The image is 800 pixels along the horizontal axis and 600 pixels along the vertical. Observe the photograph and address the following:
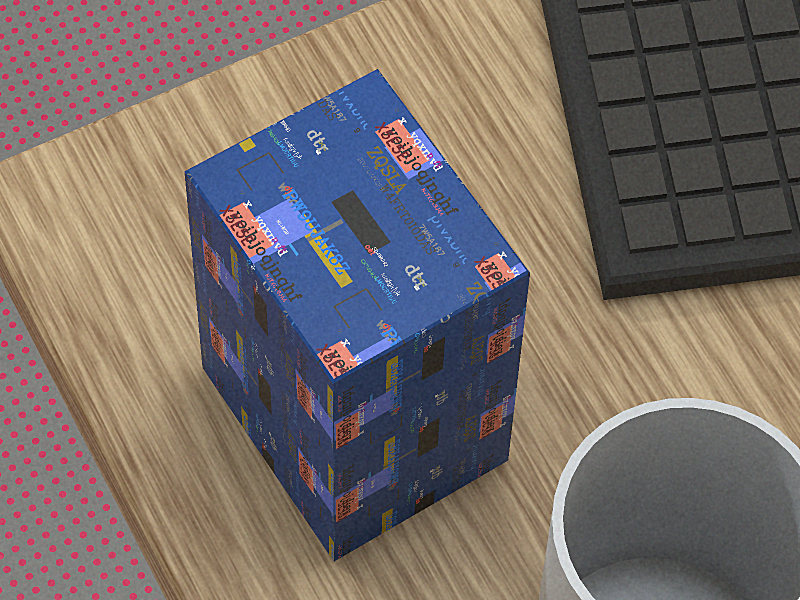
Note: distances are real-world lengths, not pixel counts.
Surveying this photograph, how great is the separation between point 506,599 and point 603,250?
0.403 feet

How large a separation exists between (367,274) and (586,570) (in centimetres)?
14.2

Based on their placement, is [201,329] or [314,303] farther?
[201,329]

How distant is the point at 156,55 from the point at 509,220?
3.168ft

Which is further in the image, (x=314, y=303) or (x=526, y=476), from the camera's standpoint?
(x=526, y=476)

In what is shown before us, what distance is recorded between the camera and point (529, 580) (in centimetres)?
93.0

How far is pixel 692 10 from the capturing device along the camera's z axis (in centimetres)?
101.1

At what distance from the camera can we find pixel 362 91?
0.86 m

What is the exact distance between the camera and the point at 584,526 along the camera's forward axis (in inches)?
34.80

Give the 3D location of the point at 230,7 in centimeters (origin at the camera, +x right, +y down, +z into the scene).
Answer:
(-11.1, -19.2, 194.6)

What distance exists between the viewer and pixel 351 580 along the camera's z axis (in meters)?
0.93

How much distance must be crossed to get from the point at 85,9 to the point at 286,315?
1.14 meters

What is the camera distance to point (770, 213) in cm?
97.4

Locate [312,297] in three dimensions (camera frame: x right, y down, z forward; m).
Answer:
(-0.025, -0.001, 0.832)

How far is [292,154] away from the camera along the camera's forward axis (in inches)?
33.61

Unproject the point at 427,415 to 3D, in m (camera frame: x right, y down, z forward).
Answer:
(0.008, 0.034, 0.879)

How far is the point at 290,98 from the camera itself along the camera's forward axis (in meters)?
1.01

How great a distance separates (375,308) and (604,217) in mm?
166

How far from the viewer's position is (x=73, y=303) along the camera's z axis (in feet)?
3.19

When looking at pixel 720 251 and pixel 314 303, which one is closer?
pixel 314 303

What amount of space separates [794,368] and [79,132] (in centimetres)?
25.3
